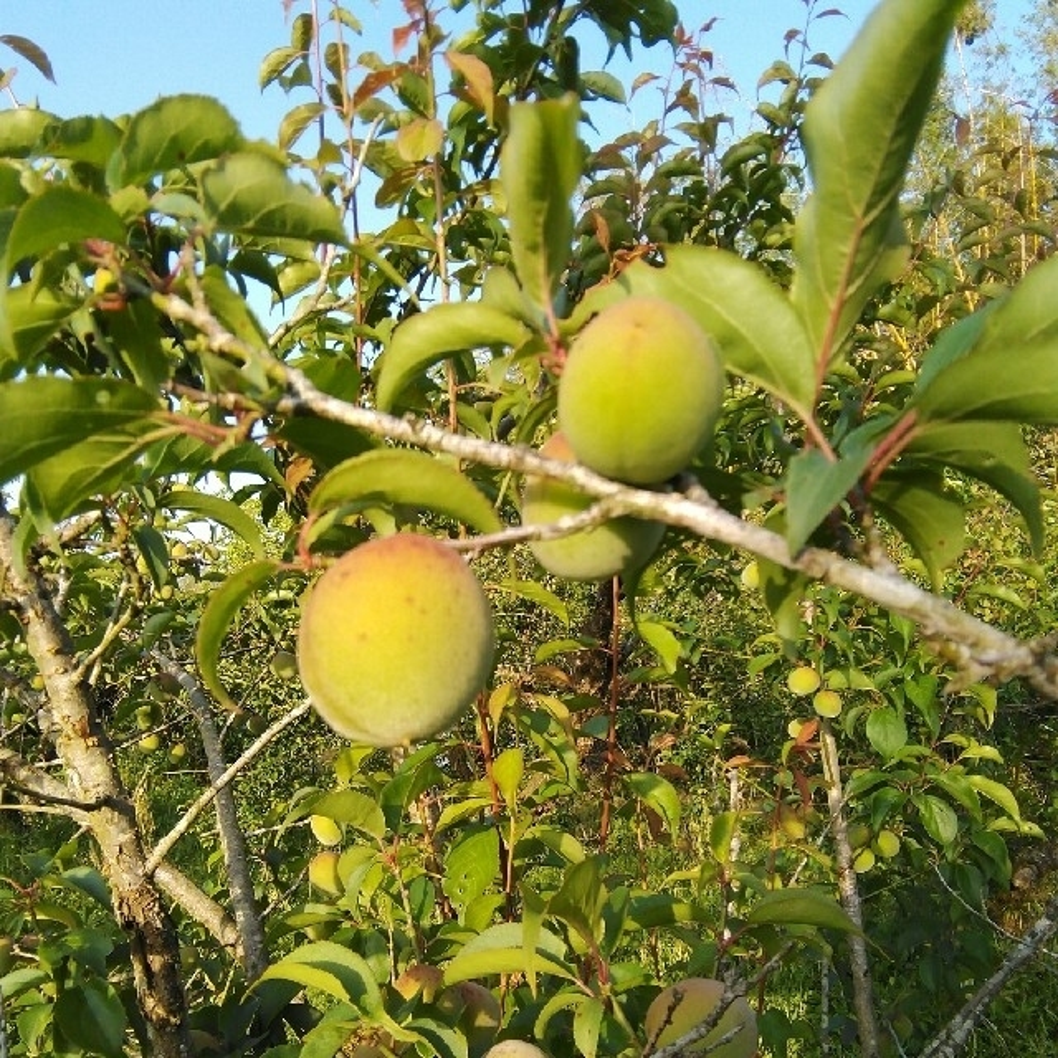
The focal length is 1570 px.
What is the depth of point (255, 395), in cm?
33.1
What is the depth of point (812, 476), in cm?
29.6
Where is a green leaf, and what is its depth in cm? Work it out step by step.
Position in the image: (541, 192)
Endpoints: (541, 314), (544, 101)
Span in pixels = sqrt((544 - 541)^2 + (314 - 101)^2) = 213 px
True span ≈ 4.3 cm
Distance = focal length * true span / span in pixels = 1570 * 4.3 / 213 = 31.7 cm
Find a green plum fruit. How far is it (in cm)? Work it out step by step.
Position in the image: (395, 640)
Endpoints: (354, 741), (435, 539)
Span in pixels = sqrt((435 - 354)^2 + (741 - 539)^2) = 218 px
True span ≈ 4.6 cm
Distance = focal length * true span / span in pixels = 1570 * 4.6 / 218 = 33.1 cm
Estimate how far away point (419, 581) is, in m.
0.33
